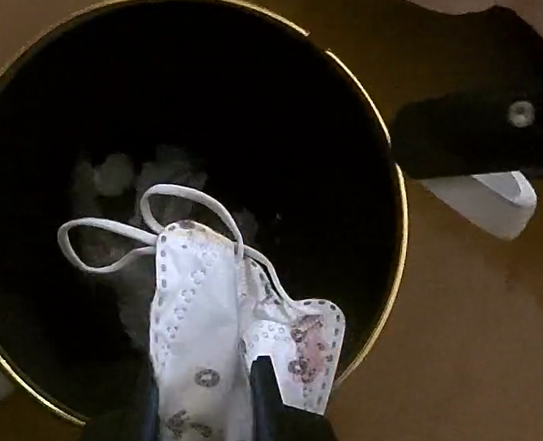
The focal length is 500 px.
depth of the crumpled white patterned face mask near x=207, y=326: 5.0 in.
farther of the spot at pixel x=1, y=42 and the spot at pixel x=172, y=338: The spot at pixel x=1, y=42.
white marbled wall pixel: No white marbled wall in this image.
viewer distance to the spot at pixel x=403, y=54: 26.2 in.
